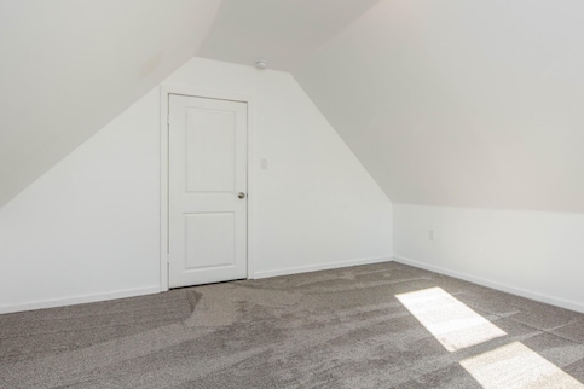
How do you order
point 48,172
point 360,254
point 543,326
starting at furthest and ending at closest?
point 360,254 → point 48,172 → point 543,326

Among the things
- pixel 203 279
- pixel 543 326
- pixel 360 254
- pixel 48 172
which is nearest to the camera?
pixel 543 326

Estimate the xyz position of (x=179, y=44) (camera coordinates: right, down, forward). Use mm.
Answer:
(-874, -1184, 2773)

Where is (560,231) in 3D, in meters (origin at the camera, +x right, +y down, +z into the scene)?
(2.22, 0.30, 2.75)

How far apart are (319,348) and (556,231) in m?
2.23

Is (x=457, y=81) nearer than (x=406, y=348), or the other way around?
(x=406, y=348)

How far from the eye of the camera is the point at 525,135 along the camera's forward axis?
2.45 m

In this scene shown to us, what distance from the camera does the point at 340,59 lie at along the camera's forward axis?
3.26 m

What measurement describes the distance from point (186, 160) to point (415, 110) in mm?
2231

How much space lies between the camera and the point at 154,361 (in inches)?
80.1

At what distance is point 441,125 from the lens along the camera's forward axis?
2964mm

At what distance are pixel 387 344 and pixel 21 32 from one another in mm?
2309

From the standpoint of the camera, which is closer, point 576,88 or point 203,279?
point 576,88

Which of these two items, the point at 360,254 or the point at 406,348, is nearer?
the point at 406,348

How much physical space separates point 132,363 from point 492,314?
2.48m

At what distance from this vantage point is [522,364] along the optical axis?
1836 millimetres

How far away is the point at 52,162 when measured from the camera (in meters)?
2.92

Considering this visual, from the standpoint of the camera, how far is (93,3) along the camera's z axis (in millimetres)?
1483

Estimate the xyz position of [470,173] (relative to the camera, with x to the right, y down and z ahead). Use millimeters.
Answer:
(1672, -198, 3145)

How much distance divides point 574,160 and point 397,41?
5.02 ft

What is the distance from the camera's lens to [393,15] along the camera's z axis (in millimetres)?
2476

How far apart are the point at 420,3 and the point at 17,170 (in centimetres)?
291

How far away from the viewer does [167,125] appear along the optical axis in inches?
133
